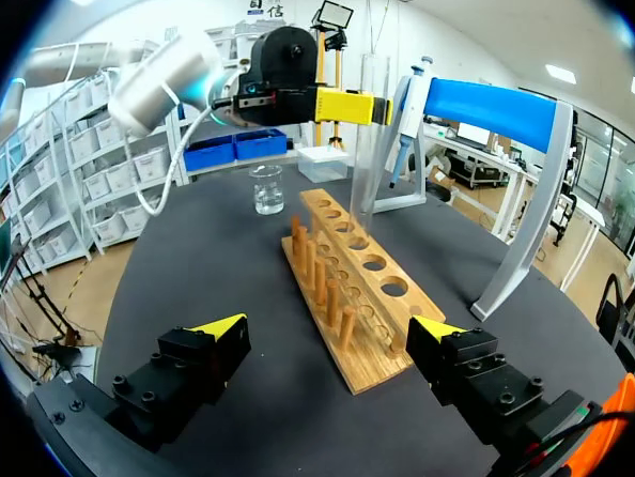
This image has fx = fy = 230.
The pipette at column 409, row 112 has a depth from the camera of 27.5 centimetres.
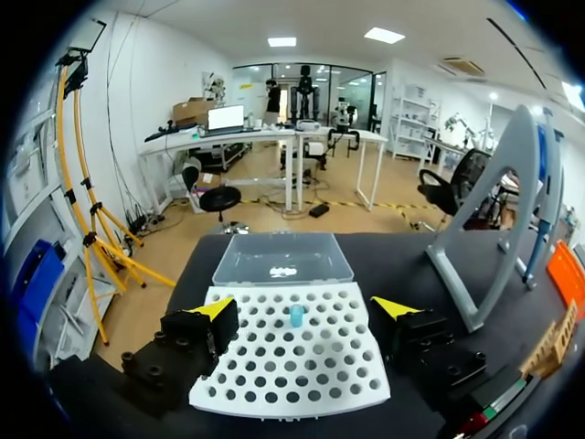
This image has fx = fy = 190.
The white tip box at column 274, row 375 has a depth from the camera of 9.5 centimetres.
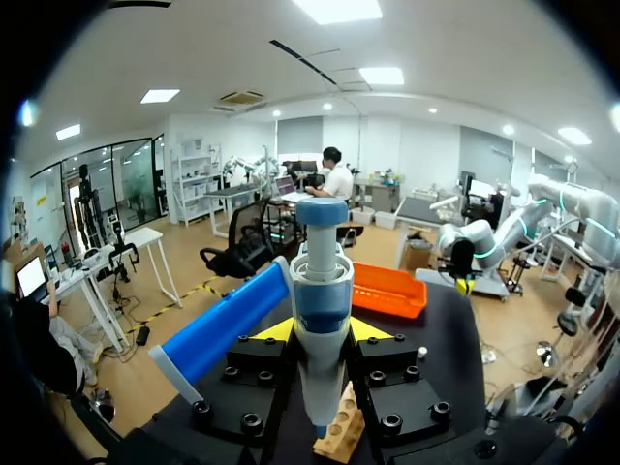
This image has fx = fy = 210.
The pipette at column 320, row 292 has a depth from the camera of 7.9 centimetres.
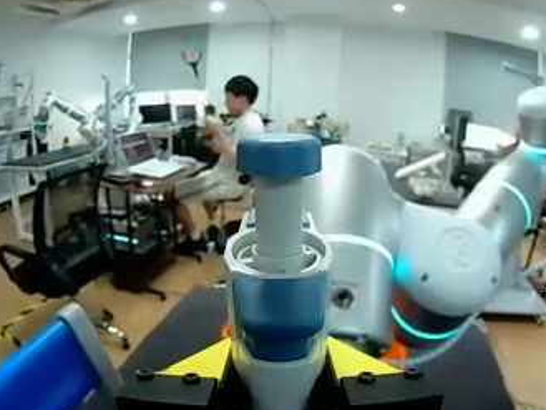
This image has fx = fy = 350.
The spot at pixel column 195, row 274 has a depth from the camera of 244.9 centimetres.
